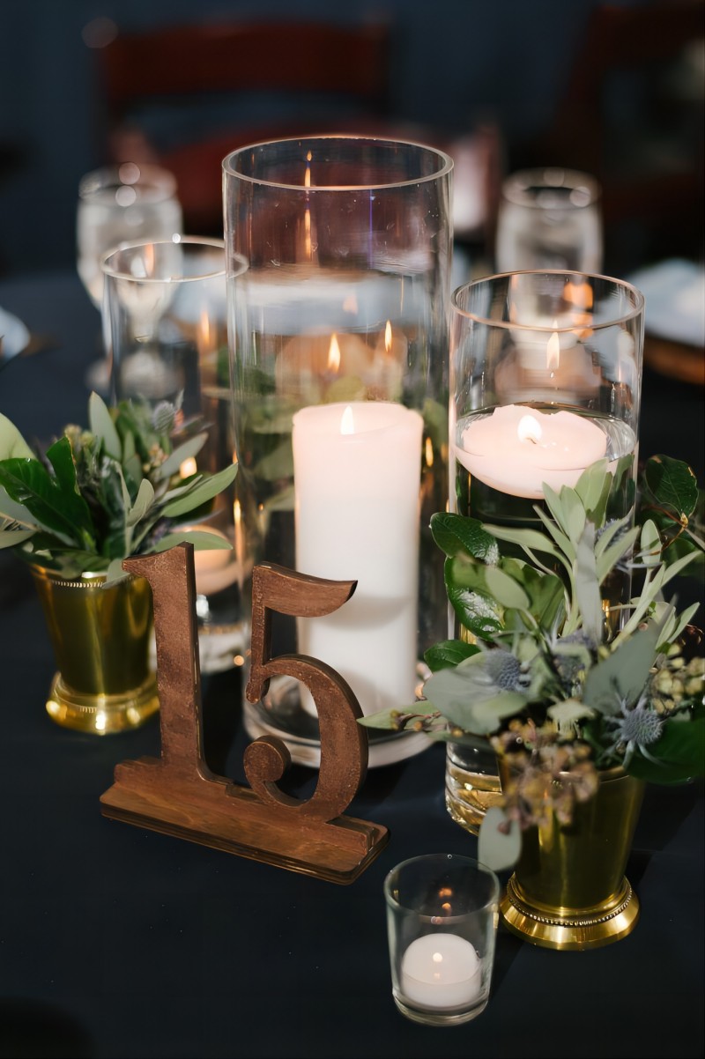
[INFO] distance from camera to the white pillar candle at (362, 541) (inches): 35
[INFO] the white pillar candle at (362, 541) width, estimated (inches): 2
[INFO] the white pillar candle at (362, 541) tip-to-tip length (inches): 6
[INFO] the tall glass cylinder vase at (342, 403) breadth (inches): 4
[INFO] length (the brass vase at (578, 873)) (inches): 3
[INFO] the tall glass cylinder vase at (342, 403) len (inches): 12
